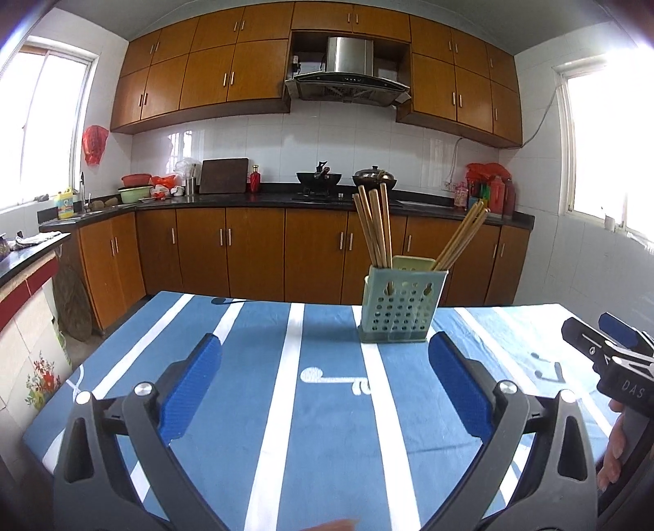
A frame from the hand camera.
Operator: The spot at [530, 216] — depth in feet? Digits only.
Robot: 5.0
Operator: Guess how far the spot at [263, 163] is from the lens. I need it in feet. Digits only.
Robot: 6.2
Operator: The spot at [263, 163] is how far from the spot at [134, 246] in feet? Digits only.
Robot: 4.0
